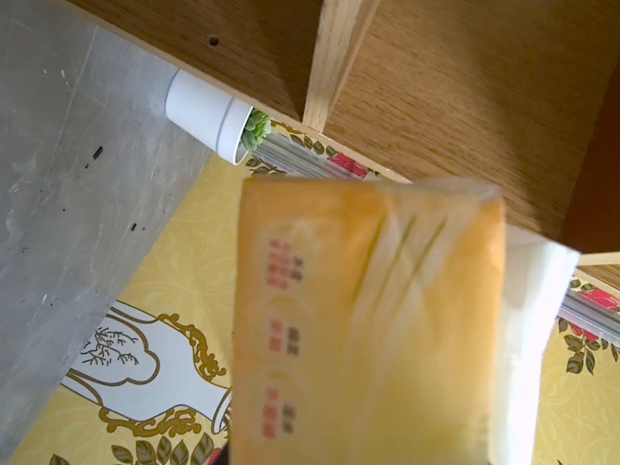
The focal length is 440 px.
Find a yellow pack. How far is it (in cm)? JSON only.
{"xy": [369, 267], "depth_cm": 7.0}
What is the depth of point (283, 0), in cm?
22.9
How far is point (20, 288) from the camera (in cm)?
35.0
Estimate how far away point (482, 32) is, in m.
0.246
